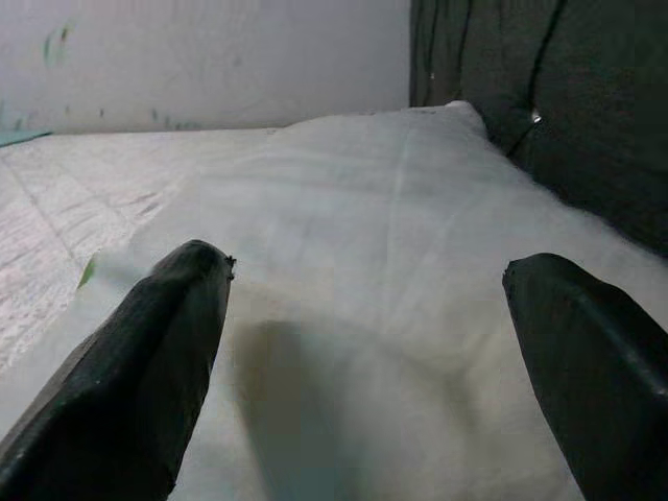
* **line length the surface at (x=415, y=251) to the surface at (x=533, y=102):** 29.8 cm
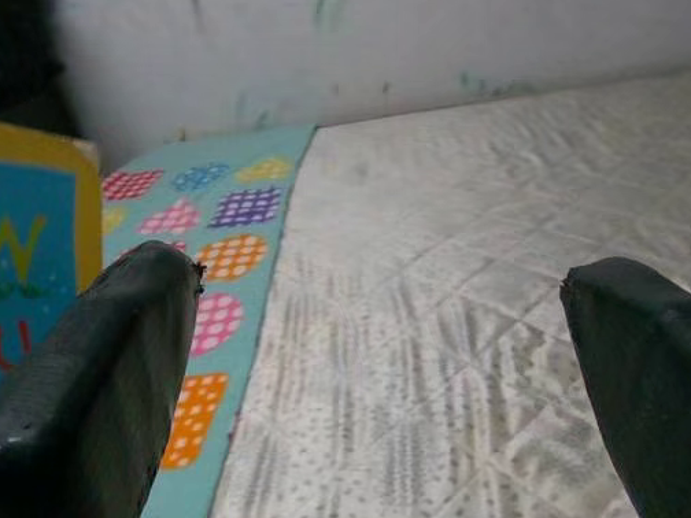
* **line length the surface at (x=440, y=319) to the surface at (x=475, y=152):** 48.2 cm
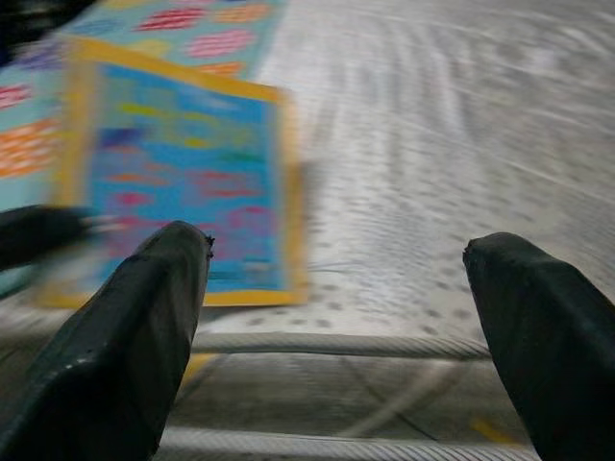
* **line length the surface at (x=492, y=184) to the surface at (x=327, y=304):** 17.8 cm
